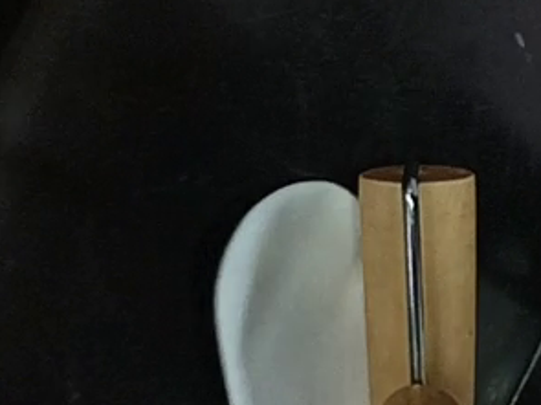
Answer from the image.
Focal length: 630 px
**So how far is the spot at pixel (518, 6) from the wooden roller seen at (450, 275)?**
0.096 m.

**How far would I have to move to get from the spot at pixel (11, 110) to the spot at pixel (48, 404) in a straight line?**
0.070 m.

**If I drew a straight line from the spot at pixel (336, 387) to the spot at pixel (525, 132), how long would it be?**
0.103 m.

